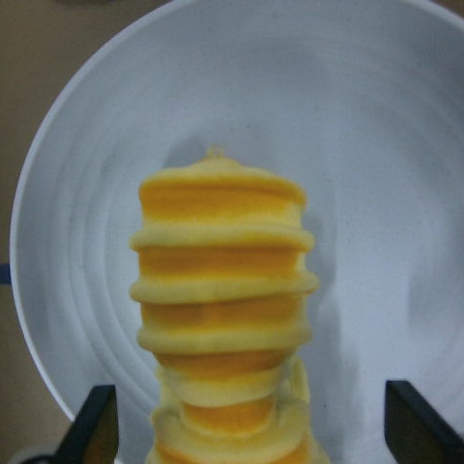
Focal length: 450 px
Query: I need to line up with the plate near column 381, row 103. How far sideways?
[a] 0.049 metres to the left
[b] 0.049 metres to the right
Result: b
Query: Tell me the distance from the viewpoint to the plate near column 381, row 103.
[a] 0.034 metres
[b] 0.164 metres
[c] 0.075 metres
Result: b
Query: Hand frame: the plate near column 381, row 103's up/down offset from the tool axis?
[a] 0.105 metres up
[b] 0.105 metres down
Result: a
